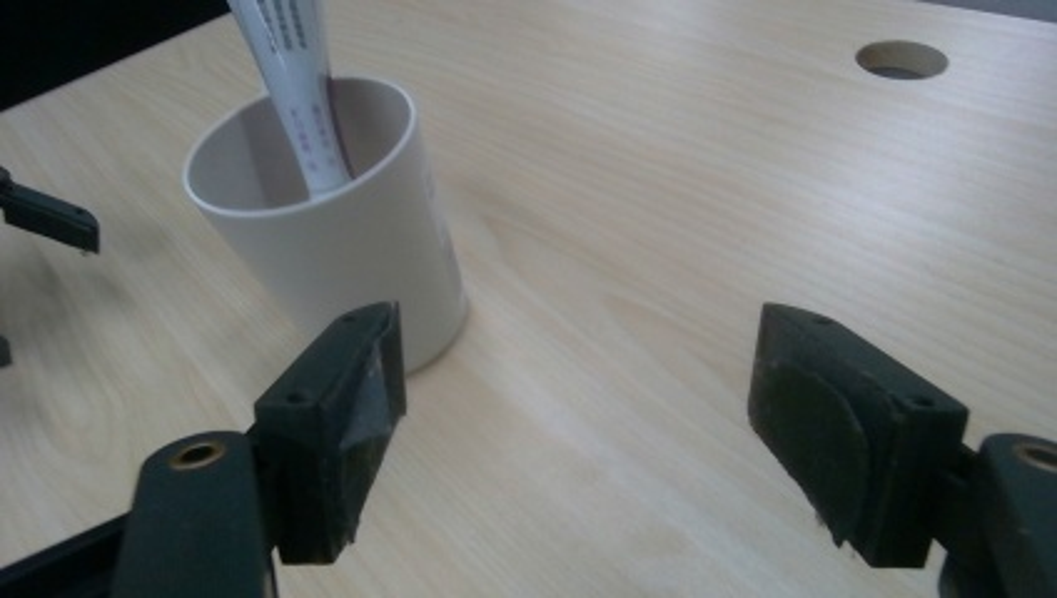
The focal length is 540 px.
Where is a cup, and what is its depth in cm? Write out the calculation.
Pixel: (347, 250)
Opposite edges: (243, 259), (438, 206)
Size in pixels = sqrt((438 - 243)^2 + (259 - 206)^2) = 202 px
Physical size ≈ 6.5 cm
Depth = focal length * physical size / size in pixels = 540 * 6.5 / 202 = 17.4 cm
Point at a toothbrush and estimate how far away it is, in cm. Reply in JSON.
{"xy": [295, 31], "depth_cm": 16.3}
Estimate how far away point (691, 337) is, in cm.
22.4
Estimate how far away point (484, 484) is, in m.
0.20
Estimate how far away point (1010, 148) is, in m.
0.27
